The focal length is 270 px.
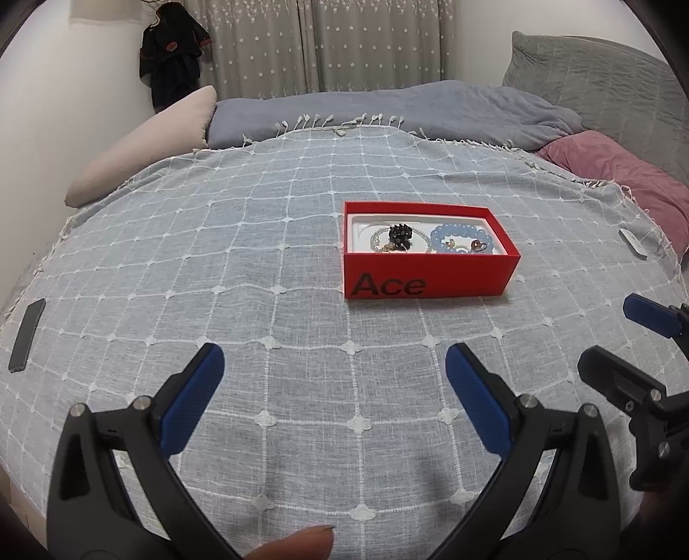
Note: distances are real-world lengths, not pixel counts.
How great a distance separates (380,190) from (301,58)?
2.014 metres

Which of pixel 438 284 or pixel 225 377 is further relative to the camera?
pixel 438 284

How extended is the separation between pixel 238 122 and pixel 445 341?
2.785 ft

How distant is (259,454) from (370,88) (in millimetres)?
2456

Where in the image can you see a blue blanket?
(387, 107)

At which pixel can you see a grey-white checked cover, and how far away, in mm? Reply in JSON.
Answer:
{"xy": [258, 301], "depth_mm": 266}

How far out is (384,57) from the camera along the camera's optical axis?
5.473ft

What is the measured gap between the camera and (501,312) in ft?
0.768

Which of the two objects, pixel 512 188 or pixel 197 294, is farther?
pixel 512 188

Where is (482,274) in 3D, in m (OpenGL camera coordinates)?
(0.147, -0.003, -0.232)

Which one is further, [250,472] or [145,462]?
[250,472]

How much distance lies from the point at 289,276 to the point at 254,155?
1.549 ft

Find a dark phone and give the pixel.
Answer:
(27, 336)

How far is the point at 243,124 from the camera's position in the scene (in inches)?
28.05

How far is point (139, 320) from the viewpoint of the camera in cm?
25.0

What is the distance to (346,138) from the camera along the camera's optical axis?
66.6cm

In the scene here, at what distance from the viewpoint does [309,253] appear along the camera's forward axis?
0.317 meters

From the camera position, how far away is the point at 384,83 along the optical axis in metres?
1.842

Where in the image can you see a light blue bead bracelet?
[458, 237]

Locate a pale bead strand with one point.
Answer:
[376,241]

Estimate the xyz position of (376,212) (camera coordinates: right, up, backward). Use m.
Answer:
(0.049, 0.067, -0.295)

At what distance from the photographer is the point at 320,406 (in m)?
0.184
